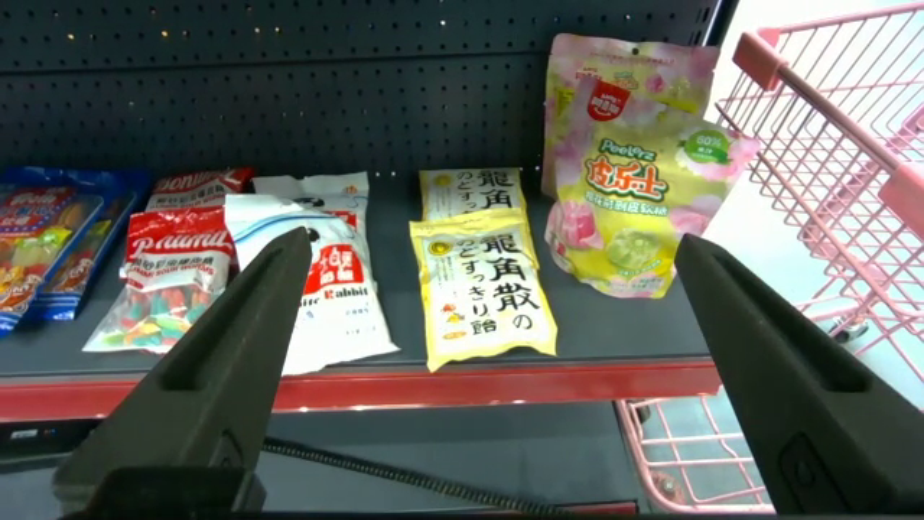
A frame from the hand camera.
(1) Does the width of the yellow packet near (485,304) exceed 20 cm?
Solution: no
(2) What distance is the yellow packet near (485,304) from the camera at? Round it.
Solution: 45 cm
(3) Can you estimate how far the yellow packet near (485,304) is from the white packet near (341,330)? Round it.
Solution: 14 cm
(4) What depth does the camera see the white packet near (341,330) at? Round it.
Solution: 42 cm
